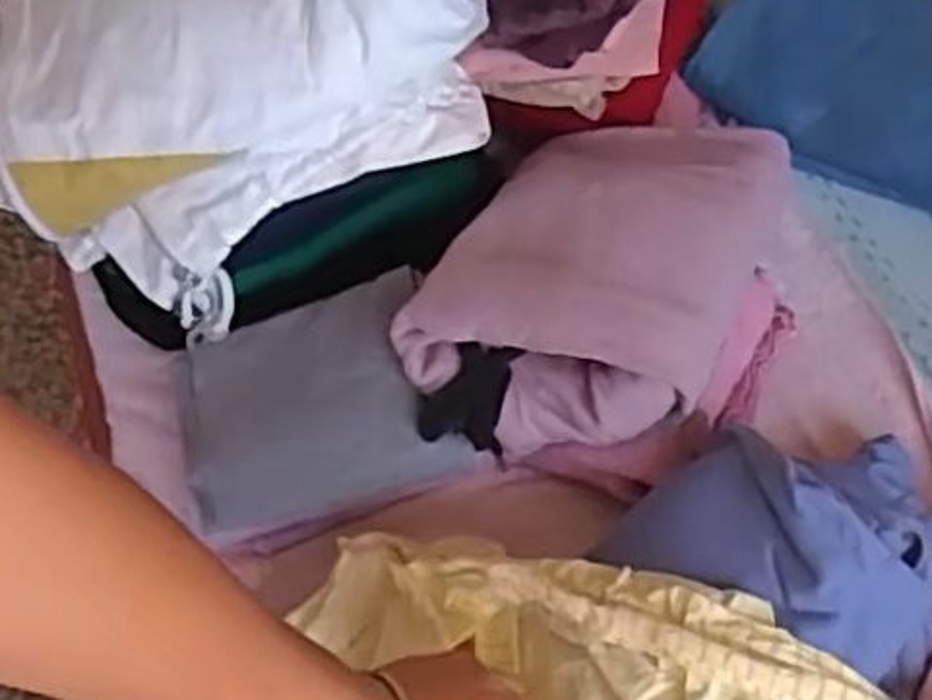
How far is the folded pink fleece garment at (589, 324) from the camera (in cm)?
74.7
